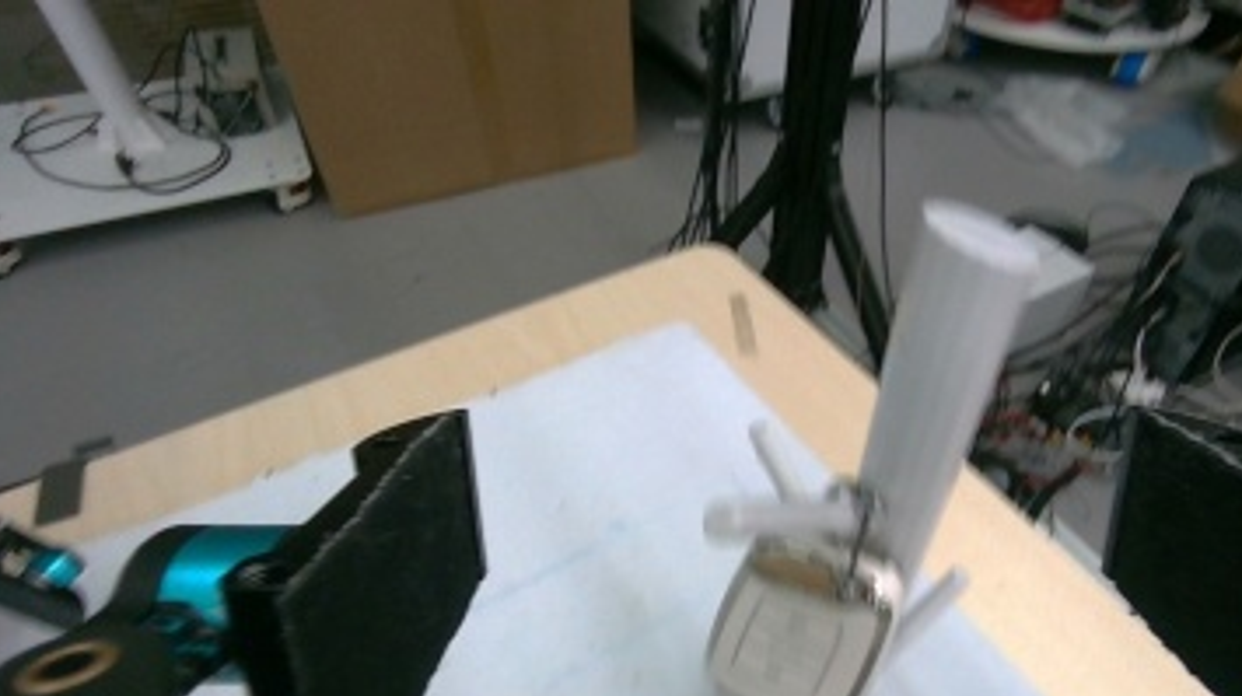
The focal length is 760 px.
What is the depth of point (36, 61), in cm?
196.9
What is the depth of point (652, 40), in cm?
236.8
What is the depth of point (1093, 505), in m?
1.200
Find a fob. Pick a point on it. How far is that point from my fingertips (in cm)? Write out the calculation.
Where the fingertips would meet: pixel (773, 463), depth ≈ 11.2 cm
Fob: pixel (802, 627), depth ≈ 18.3 cm
Forward = object depth - fingertip depth = 18.3 - 11.2 = 7.1 cm
Right of the fingertips ≈ 1.3 cm
Down from the fingertips ≈ 4.4 cm
Distance = √(forward² + right² + down²) = √(7.1² + 1.3² + 4.4²) = 8.5 cm
